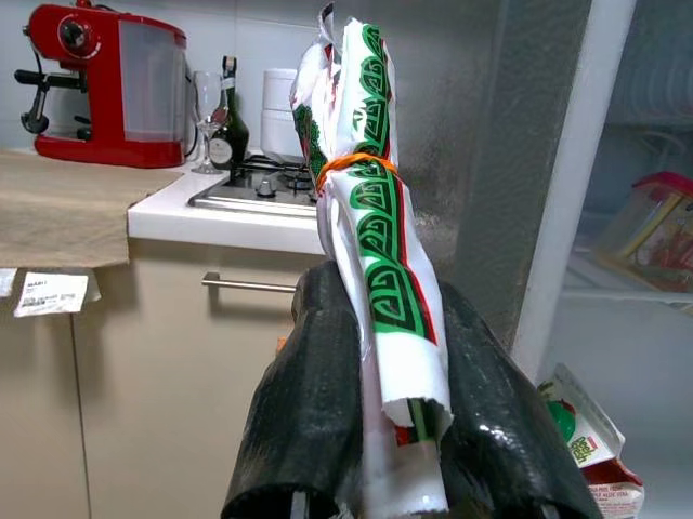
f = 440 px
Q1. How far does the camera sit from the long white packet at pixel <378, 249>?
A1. About 2.9 inches

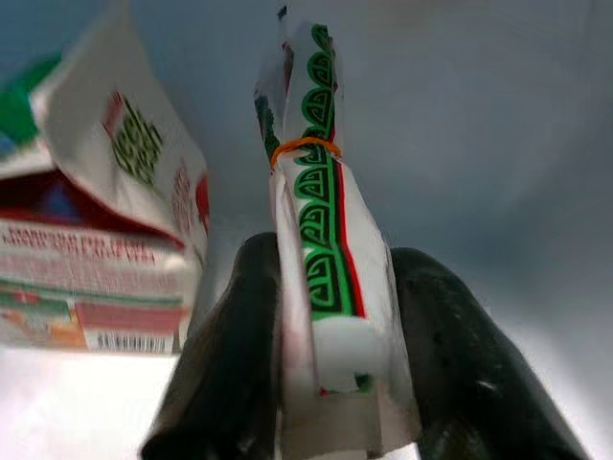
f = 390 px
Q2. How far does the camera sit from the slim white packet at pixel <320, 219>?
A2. About 2.9 inches

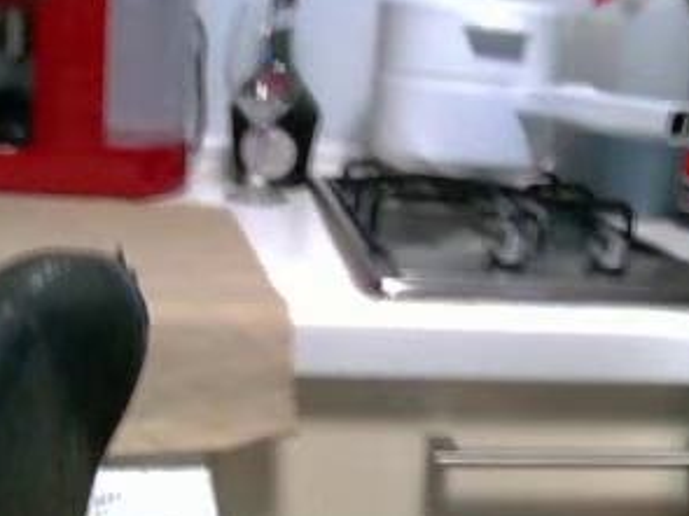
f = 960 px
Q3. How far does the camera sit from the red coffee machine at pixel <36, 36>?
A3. About 31.1 inches

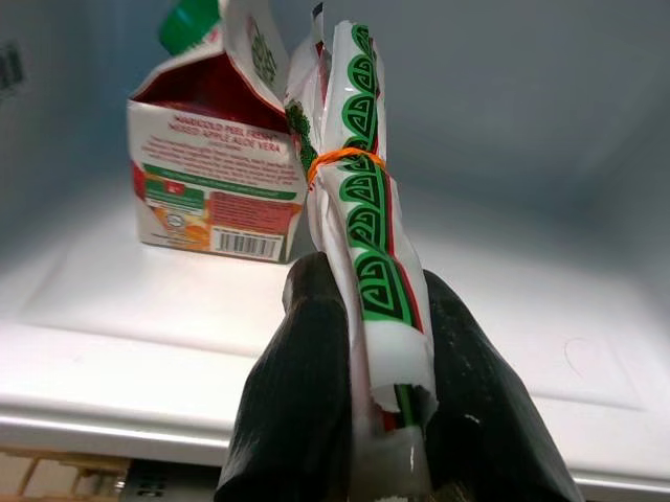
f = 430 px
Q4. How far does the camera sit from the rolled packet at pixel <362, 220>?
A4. About 3.0 inches

